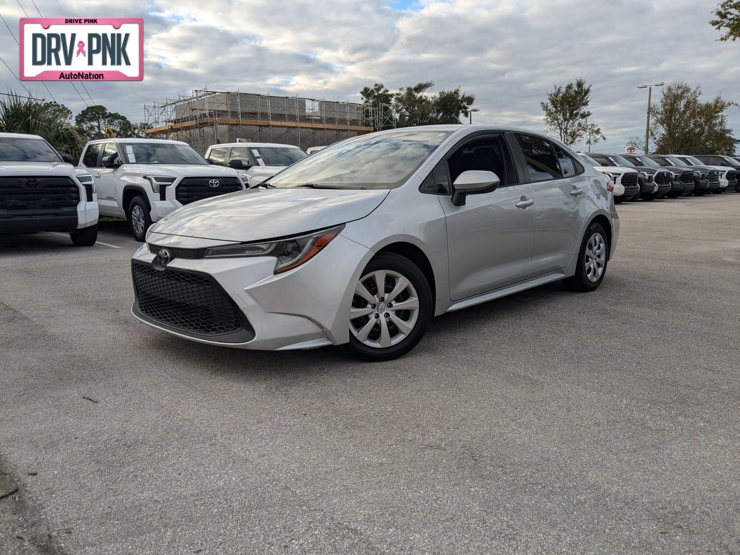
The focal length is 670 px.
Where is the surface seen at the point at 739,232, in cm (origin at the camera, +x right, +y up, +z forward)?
(704, 86, 1268)

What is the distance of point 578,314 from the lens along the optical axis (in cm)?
571

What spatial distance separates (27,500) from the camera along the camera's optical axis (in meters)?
2.66

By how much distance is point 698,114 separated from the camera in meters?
44.2

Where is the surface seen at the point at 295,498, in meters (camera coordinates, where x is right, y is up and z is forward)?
(-0.30, -0.89, 2.69)

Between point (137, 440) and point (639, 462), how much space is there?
236 cm

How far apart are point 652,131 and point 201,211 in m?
47.4

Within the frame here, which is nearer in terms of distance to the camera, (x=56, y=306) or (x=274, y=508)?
(x=274, y=508)

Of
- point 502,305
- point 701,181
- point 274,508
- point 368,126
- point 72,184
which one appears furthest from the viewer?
point 368,126

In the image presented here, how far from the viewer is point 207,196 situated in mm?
11656

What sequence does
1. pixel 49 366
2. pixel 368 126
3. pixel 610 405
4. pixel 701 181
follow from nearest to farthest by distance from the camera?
pixel 610 405 < pixel 49 366 < pixel 701 181 < pixel 368 126

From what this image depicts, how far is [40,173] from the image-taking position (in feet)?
32.3

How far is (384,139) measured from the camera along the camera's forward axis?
5516mm

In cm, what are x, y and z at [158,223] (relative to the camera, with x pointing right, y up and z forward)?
(-156, 40, 490)

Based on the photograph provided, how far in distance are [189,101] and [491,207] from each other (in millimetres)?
47413

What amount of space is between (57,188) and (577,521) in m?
9.59

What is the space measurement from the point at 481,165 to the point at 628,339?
174cm

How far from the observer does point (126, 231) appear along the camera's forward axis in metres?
13.5

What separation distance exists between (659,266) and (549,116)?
37.3m

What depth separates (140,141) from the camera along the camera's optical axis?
1270cm

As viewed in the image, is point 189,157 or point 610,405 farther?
point 189,157

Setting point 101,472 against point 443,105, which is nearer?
point 101,472

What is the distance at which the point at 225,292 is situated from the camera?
396cm
